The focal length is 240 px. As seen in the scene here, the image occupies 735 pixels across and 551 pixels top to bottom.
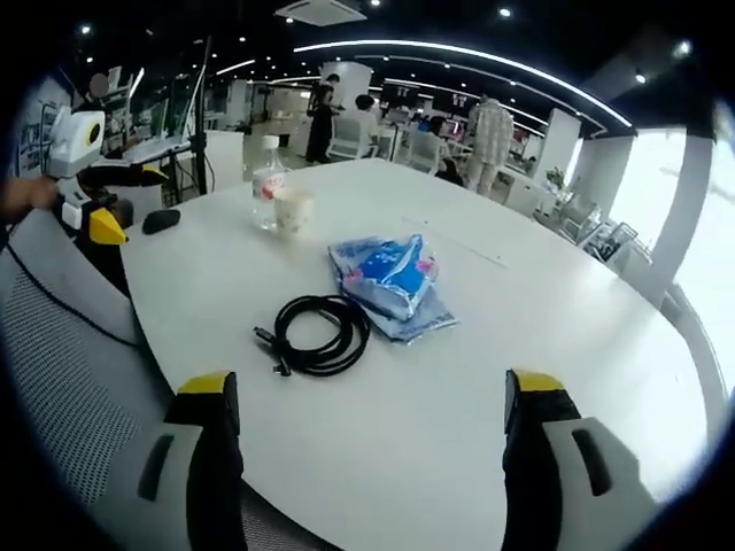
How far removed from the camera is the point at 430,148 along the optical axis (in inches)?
101.13

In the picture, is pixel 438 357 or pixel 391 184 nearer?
pixel 438 357

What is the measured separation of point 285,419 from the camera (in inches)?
7.22

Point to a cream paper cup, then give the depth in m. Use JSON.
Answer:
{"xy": [292, 211], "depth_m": 0.380}

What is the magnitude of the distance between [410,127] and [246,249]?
3.518m

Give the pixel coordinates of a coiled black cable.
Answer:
(315, 334)

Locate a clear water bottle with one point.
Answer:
[267,183]

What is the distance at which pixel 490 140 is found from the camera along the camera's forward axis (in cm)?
209.2

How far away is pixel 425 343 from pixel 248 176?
3415 millimetres

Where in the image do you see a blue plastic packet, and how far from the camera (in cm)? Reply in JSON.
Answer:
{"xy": [391, 272], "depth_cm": 30.8}

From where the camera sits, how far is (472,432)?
0.196 metres

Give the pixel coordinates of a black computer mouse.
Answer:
(160,219)

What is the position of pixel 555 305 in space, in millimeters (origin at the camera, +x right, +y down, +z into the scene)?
(390, 74, 405)

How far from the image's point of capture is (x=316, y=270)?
0.368 m

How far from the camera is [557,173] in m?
2.483

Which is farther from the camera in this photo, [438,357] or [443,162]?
[443,162]

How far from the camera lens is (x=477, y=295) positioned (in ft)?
1.273

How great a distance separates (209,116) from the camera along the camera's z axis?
361.9 cm

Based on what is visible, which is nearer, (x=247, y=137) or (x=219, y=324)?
(x=219, y=324)

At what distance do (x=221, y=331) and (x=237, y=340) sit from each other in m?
0.026

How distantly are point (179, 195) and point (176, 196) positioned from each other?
0.096ft

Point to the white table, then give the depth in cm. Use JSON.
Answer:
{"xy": [551, 299], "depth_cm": 42.3}

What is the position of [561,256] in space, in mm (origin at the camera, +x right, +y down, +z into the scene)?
(646, -49, 644)
